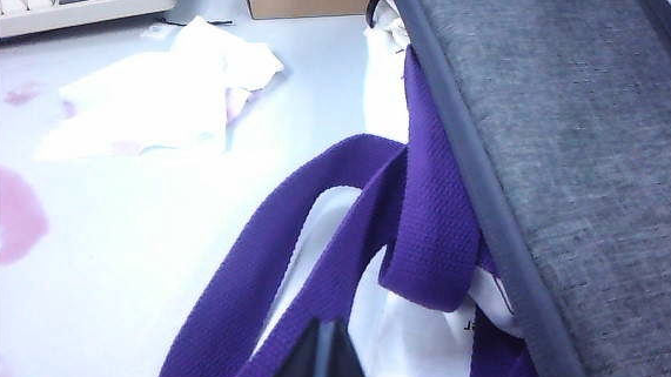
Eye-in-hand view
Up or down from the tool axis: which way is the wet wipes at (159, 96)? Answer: In the gripper's frame, the vertical direction toward the wet wipes at (159, 96) is down.
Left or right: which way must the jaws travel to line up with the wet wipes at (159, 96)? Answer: Relative to the end effector, the wet wipes at (159, 96) falls on the left.
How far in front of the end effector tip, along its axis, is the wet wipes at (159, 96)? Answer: The along-axis distance from the fingertips to the wet wipes at (159, 96) works out to 25.7 cm.
